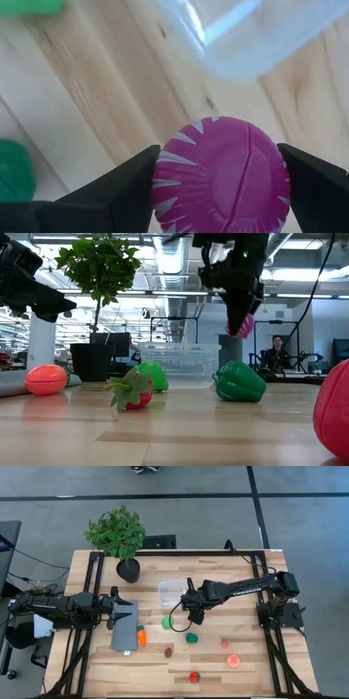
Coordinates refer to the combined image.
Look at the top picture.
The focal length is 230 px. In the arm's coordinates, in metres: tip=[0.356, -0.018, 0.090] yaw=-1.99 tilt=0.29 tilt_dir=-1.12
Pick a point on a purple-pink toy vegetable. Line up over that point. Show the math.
Purple-pink toy vegetable: pixel (218, 174)
Spot straight below the gripper: (219, 152)
Error right in the picture ≈ -0.009 m
Error up in the picture ≈ 0.003 m
Picture right, in the arm's axes = (cos(yaw), sin(yaw)) = (cos(-1.99), sin(-1.99)) = (-0.407, -0.913)
Picture up, in the arm's axes = (-sin(yaw), cos(yaw)) = (0.913, -0.407)
Move = error right * picture right + error up * picture up = -0.009 * (-0.407, -0.913) + 0.003 * (0.913, -0.407) = (0.006, 0.007) m
Target = tip + move = (0.356, -0.018) + (0.006, 0.007) = (0.362, -0.011) m
Length of the move = sqrt(0.006^2 + 0.007^2) = 0.009 m
Already lined up (within 0.02 m)? 0.009 < 0.02, so yes
